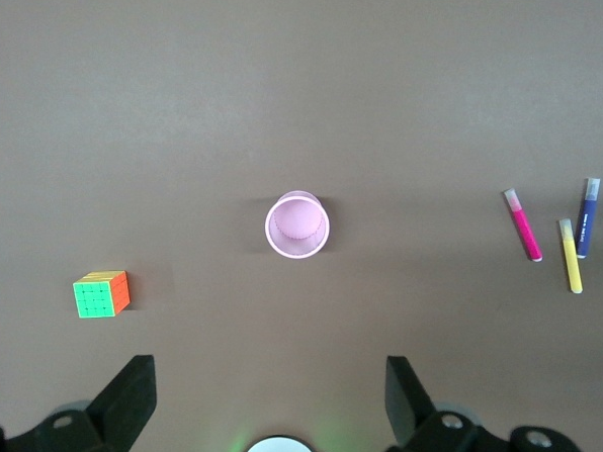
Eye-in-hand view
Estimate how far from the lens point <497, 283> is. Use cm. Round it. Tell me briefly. The photo places point <497, 283> at a depth of 67 centimetres.
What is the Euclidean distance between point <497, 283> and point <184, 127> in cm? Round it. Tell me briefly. Straight-line distance, point <497, 283> to point <184, 127>: 58 centimetres.
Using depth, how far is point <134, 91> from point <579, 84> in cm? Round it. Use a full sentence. Point <579, 84> lies at a distance from point <134, 91> of about 69 centimetres.
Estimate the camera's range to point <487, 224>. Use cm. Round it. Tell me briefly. The range from the camera to point <487, 224> is 65 centimetres.
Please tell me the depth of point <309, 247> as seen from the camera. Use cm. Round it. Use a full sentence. From the viewpoint of this photo, point <309, 247> is 59 centimetres away.
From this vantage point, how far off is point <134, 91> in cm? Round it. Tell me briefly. From the lens, point <134, 91> is about 61 centimetres away.
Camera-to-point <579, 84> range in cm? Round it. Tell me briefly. Point <579, 84> lies at roughly 60 centimetres from the camera.
